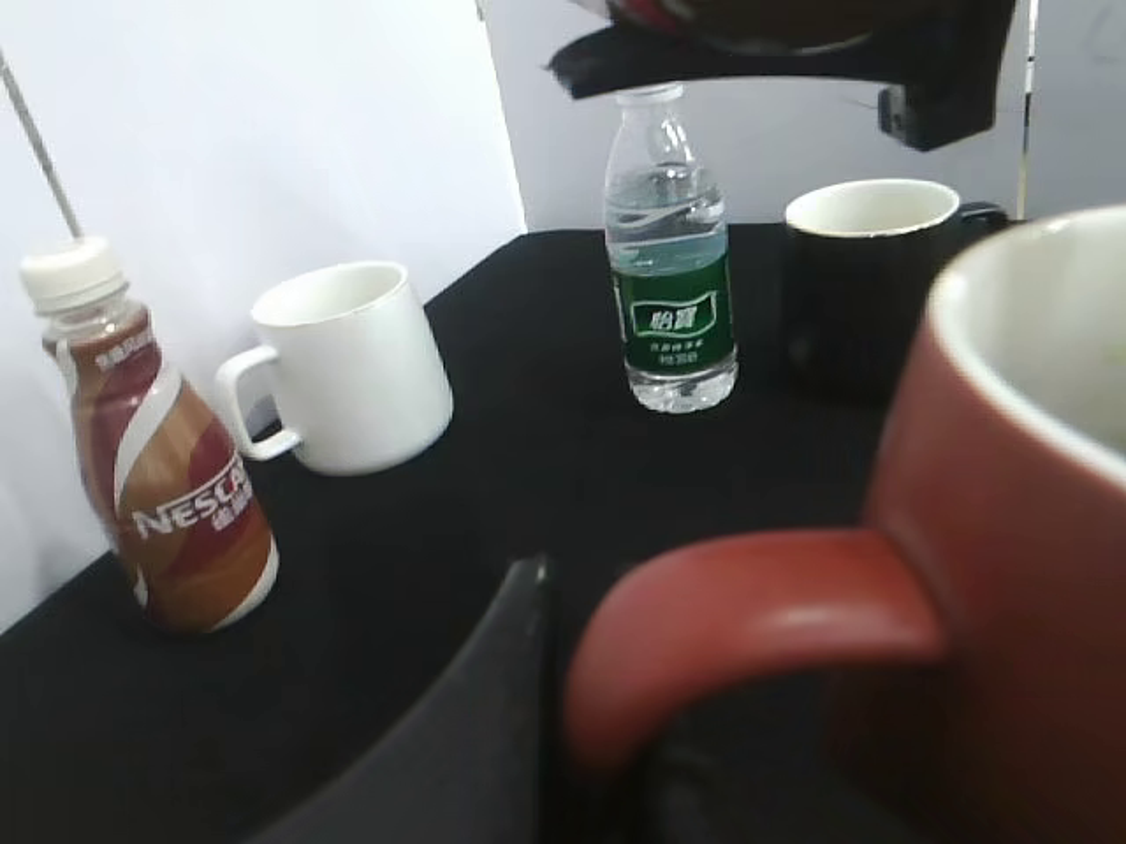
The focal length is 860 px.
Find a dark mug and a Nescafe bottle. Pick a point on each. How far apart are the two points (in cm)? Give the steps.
Dark mug: pixel (871, 283), depth ≈ 41.5 cm
Nescafe bottle: pixel (168, 477), depth ≈ 33.7 cm
Gap in the image plane ≈ 31.2 cm
Depth gap = 41.5 − 33.7 = 7.8 cm
Distance = √(gap in the image plane² + depth gap²) = √(31.2² + 7.8²) = 32.2 cm
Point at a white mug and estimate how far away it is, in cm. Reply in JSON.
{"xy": [343, 368], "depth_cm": 43.9}
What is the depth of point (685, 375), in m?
0.444
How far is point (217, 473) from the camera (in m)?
0.352
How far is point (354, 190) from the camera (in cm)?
60.3
